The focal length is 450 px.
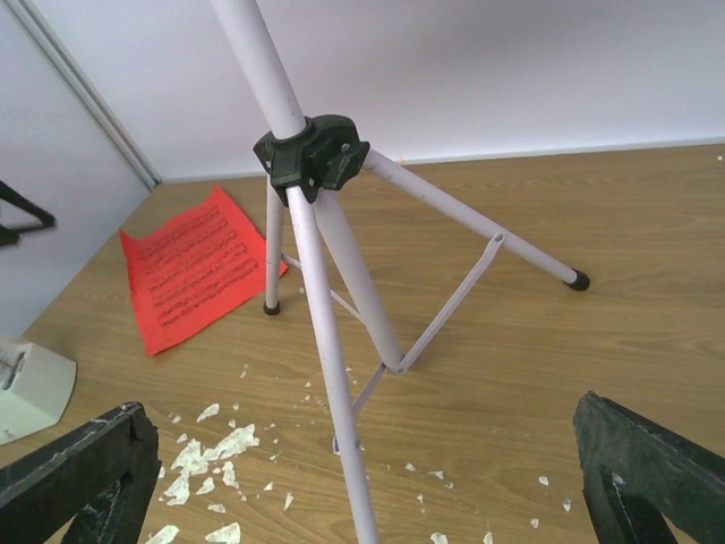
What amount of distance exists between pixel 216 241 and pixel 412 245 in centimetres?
31.9

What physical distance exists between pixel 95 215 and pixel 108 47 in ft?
0.979

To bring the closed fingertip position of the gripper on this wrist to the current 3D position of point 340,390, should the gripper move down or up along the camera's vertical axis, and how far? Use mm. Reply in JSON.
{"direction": "down", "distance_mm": 33}

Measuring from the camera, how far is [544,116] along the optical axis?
0.590 meters

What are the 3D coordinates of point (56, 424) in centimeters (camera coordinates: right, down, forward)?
(-37.0, 18.1, 52.6)

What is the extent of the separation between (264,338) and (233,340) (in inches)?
1.65

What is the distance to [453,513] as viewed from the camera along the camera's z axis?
0.339m

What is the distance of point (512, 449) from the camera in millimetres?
358

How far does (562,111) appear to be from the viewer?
57.8 centimetres

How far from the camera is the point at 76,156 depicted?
31.38 inches

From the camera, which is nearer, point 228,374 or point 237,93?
point 228,374

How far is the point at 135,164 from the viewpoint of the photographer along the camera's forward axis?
89.7cm

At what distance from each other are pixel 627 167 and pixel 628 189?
0.044 m

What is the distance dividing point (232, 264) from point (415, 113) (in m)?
0.343

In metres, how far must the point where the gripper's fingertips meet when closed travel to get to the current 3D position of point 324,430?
0.345

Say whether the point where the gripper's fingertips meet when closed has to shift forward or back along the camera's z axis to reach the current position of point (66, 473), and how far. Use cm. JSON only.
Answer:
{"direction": "back", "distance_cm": 2.8}

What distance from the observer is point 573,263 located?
46.5cm

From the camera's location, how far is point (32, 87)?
0.728 m

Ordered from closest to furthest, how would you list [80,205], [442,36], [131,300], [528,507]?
[528,507] → [442,36] → [131,300] → [80,205]

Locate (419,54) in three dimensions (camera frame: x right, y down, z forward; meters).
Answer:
(0.073, -0.288, 0.580)

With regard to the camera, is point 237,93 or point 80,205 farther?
point 80,205

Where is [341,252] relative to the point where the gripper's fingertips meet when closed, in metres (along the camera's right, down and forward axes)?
(-0.015, -0.047, 0.193)

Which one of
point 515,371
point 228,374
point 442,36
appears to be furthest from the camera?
point 442,36

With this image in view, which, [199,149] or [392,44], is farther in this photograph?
[199,149]

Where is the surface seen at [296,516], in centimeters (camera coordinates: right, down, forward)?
(-5.8, 20.5, 37.2)

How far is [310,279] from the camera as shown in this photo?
0.240m

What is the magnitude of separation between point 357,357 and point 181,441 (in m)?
0.201
